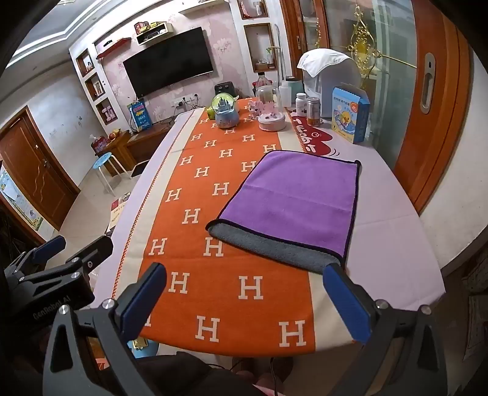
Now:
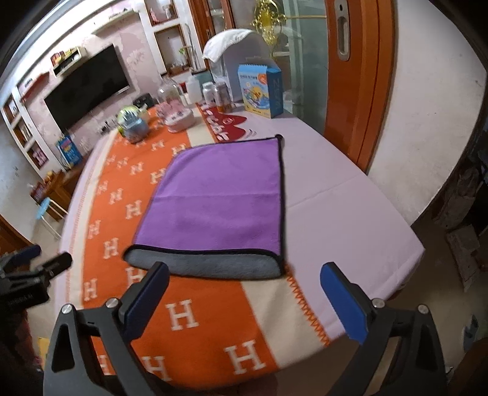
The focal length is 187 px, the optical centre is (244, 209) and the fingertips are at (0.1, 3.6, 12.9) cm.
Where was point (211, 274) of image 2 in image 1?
[287, 260]
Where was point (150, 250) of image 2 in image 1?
[237, 227]
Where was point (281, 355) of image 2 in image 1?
[319, 339]
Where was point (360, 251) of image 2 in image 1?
[398, 277]
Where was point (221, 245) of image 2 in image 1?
[300, 239]
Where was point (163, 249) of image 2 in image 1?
[250, 229]
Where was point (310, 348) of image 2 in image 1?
[341, 340]
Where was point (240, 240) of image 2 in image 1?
[315, 240]
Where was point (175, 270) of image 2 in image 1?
[257, 249]
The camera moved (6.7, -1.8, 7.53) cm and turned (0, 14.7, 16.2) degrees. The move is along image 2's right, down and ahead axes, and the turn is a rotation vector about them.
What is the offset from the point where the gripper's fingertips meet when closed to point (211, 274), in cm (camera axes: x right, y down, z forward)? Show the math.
In image 1: (287, 260)
Lens distortion: too large to triangulate
Depth ≈ 27.2 cm
Right of the camera ≈ -5.2 cm
Down from the camera ≈ 10.0 cm
From the fingertips = (right, down, depth) - fingertips = (-5.2, 10.0, 27.2) - (0.1, 3.6, 12.9) = (-5.3, 6.4, 14.3) cm
Between the fingers? no
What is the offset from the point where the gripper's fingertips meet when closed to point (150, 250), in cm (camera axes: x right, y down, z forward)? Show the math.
In image 1: (237, 227)
Lens distortion: too large to triangulate
Depth ≈ 30.4 cm
Right of the camera ≈ -17.1 cm
Down from the camera ≈ 7.4 cm
From the fingertips = (right, down, depth) - fingertips = (-17.1, 7.4, 30.4) - (0.1, 3.6, 12.9) = (-17.2, 3.8, 17.5) cm
Between the fingers? no
